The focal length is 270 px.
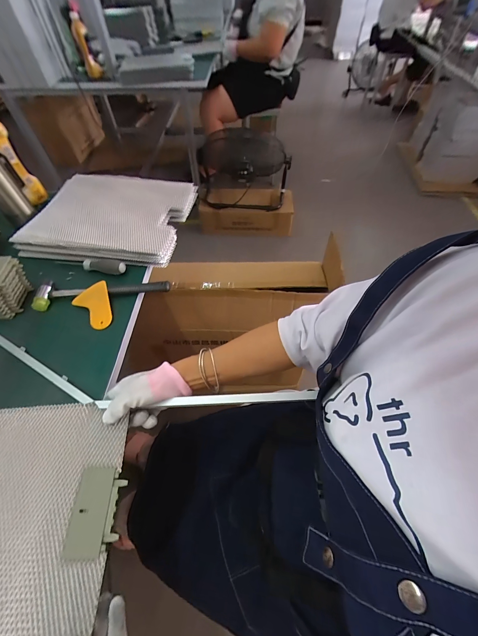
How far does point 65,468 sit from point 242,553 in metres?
0.284

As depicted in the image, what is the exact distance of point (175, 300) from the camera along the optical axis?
61.4 centimetres

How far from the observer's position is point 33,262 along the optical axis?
0.567 meters

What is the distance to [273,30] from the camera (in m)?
1.359

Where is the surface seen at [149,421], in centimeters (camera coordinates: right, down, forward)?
(-12.7, 14.5, 37.6)

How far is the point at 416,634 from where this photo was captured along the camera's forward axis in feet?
0.523

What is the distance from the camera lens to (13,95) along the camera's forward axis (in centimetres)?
133.3

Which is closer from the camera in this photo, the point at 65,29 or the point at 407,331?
the point at 407,331

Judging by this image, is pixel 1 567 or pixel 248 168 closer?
pixel 1 567

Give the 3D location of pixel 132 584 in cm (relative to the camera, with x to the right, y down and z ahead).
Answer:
(-26.9, 67.5, 67.6)

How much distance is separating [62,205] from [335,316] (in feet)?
2.165

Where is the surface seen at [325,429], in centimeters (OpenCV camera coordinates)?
(8.3, 10.7, 25.7)

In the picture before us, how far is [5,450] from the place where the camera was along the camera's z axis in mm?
357

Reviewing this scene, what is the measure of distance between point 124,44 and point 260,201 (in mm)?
1080

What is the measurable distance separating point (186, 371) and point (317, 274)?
0.523 metres

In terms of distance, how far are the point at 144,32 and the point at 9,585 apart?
8.308 ft

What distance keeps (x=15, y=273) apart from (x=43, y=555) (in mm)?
438

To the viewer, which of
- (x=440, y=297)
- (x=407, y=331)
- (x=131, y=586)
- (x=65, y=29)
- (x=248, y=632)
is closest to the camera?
(x=440, y=297)

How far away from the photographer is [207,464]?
1.511 ft

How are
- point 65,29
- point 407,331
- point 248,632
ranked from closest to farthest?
point 407,331 < point 248,632 < point 65,29

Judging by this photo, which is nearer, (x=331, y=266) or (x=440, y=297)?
(x=440, y=297)

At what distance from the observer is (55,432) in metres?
0.365

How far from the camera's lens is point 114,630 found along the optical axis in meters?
0.270
